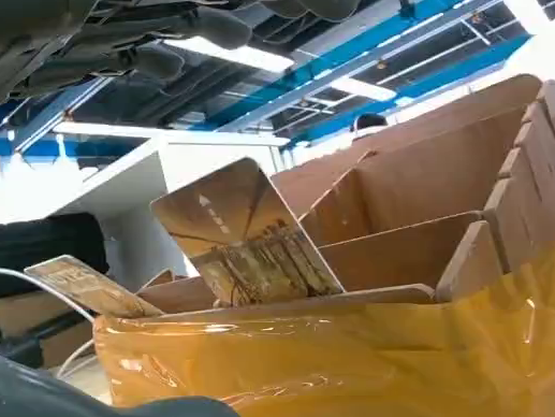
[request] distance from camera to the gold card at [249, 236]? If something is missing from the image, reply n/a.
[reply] 136 mm
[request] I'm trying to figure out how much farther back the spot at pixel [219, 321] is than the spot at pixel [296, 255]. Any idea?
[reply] 27 mm
